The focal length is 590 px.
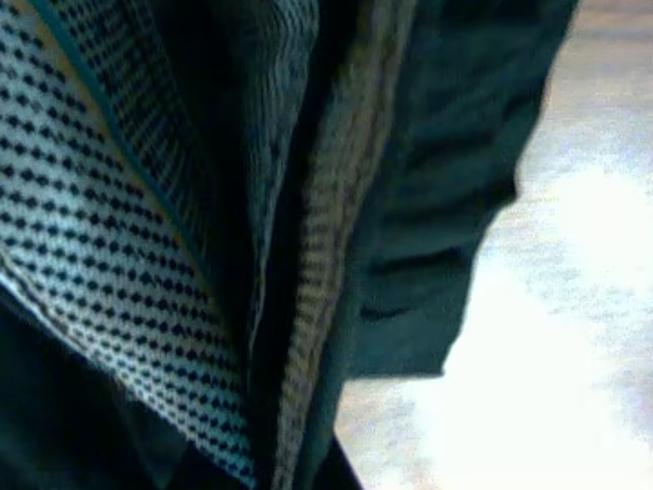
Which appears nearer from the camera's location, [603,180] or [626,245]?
[603,180]

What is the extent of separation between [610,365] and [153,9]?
291 mm

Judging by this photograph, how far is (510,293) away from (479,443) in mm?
97

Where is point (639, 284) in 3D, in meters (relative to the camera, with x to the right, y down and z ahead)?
(0.156, 0.019, 0.311)

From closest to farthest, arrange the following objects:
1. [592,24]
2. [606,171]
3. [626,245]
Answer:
[592,24]
[606,171]
[626,245]

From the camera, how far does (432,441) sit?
1.079ft

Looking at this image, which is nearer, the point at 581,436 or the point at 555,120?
the point at 555,120

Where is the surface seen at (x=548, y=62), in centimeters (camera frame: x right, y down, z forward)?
(8.8, -7.3, 24.2)

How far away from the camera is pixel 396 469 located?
1.090ft

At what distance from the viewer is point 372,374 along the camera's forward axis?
0.962 feet

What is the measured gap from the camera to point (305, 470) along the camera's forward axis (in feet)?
0.225

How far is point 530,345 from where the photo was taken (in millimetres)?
313

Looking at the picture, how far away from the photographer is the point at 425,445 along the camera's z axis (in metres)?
0.329

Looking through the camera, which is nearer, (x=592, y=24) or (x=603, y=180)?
(x=592, y=24)

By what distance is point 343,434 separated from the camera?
31.2 centimetres

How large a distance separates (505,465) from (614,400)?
0.230ft

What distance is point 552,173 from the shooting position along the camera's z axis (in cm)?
26.9

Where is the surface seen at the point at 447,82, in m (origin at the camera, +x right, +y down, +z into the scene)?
(0.045, -0.062, 0.227)

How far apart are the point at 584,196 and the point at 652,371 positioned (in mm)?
126

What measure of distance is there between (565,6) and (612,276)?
138 mm

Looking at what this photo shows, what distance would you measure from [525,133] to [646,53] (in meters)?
0.060

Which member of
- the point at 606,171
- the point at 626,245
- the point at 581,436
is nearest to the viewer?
the point at 606,171

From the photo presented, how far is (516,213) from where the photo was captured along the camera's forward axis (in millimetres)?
274
